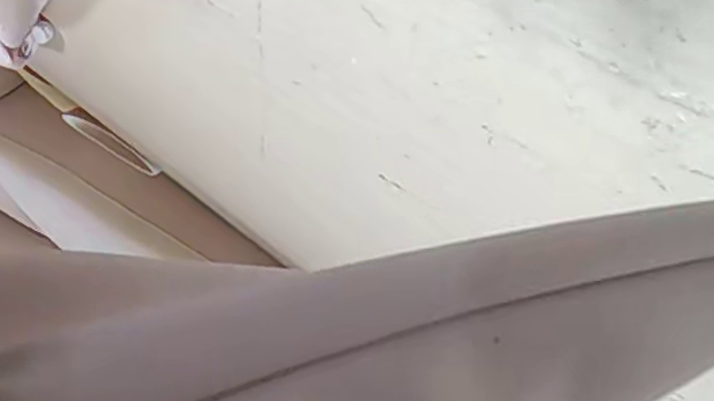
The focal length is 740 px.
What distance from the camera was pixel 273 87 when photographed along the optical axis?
0.41 metres

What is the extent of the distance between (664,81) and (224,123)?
0.945ft

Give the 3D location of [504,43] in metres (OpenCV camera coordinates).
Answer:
(0.044, -0.049, 0.278)

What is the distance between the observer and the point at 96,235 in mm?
545

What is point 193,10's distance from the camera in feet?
1.36

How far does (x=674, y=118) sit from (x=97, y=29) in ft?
1.34

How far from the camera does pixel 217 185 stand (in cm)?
56.0

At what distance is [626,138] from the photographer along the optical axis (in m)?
0.27

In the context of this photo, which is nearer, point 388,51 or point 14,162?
point 388,51

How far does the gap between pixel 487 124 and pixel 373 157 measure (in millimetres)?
83

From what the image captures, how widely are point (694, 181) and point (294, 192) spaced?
25.1 centimetres

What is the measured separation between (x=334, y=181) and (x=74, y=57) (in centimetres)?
30.9

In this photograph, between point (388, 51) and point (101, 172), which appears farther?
point (101, 172)

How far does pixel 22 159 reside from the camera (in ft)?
2.08

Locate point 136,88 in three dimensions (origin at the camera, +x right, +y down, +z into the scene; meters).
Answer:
(-0.164, -0.086, 0.555)

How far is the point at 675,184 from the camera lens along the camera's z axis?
269mm

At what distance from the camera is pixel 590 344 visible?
0.13 metres

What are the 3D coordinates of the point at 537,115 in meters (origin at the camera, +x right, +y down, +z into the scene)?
(0.058, -0.027, 0.291)

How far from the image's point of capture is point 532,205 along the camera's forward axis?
1.062 ft

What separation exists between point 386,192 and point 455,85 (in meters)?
0.10
